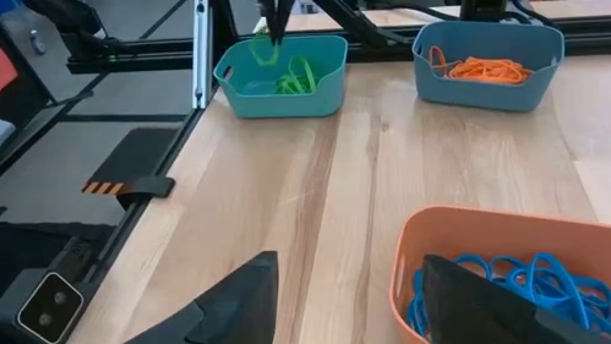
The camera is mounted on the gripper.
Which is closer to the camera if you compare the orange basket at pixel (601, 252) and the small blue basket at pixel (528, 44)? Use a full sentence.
Measured from the camera, the closer of the orange basket at pixel (601, 252) and the small blue basket at pixel (528, 44) is the orange basket.
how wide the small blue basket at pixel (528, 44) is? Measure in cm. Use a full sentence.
From the image, the width of the small blue basket at pixel (528, 44) is estimated at 14.1 centimeters.
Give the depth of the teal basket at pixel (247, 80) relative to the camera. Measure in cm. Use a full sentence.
The camera's distance to the teal basket at pixel (247, 80) comes out to 53.7 centimeters.
